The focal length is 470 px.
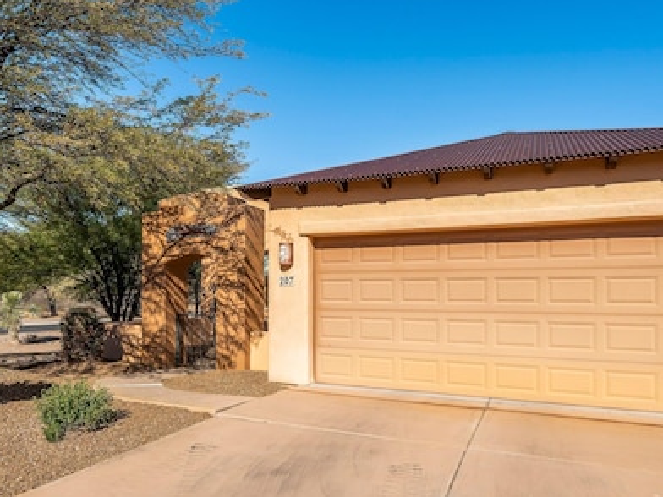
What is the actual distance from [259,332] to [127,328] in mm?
3754

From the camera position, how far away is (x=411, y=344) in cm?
720

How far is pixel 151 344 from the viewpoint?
10986 millimetres

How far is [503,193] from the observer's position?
6.68 meters

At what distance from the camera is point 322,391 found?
7.24m

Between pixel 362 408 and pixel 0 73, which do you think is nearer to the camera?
pixel 362 408

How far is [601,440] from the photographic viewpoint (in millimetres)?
4901

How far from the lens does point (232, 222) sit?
10.5 metres

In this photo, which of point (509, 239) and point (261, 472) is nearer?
point (261, 472)

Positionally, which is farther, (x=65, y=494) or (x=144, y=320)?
(x=144, y=320)

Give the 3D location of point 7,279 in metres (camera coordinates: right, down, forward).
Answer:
(-9.07, 0.91, 13.15)

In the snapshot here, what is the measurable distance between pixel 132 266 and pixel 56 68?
20.4 feet

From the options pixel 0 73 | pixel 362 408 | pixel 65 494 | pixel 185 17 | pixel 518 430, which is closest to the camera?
pixel 65 494

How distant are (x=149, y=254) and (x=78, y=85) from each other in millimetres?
3825

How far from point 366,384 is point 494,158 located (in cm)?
397

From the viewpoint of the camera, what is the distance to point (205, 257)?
421 inches

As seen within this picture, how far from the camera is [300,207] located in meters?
8.03

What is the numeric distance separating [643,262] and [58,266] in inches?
542

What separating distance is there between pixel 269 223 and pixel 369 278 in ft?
6.74

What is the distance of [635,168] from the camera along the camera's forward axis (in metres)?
6.04

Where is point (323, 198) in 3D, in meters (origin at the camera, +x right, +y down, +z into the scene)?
(-0.12, -0.81, 7.86)

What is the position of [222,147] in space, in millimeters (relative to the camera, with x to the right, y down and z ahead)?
(-2581, -2355, 11276)

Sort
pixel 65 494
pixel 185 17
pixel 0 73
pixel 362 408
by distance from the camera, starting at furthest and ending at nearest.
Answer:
pixel 185 17 > pixel 0 73 > pixel 362 408 > pixel 65 494
